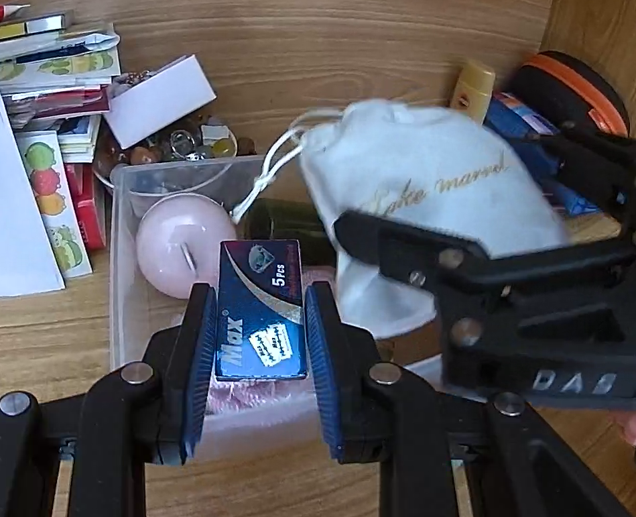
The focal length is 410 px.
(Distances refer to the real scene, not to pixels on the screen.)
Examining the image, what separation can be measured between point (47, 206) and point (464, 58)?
430mm

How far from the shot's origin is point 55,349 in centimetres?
21.1

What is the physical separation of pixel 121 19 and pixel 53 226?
16.3 centimetres

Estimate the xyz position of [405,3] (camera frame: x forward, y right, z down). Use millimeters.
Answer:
(328, 91, -234)

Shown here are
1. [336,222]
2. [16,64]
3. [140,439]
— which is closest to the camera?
[140,439]

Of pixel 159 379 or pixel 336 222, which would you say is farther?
pixel 336 222

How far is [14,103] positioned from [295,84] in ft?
0.809

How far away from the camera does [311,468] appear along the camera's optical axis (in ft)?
0.652

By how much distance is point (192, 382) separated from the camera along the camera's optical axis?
7.9cm

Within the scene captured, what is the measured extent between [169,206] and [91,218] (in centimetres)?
6.4

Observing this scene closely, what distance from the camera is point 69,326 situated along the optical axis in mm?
224

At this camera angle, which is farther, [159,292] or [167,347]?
[159,292]

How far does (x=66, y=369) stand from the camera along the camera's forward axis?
0.670ft

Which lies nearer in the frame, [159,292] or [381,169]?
[381,169]

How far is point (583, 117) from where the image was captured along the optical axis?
0.347m

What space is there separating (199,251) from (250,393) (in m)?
0.097

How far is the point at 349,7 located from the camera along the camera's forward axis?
0.311m

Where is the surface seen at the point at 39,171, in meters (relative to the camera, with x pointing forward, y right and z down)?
(0.189, -0.156, -0.044)

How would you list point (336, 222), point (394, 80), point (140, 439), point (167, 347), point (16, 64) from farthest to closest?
point (394, 80) > point (16, 64) > point (336, 222) > point (167, 347) > point (140, 439)

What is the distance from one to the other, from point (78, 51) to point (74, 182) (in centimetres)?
8.0

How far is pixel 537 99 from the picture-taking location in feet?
1.286

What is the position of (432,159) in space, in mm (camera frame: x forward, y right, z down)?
(151, 45, -36)

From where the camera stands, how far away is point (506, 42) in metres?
0.409
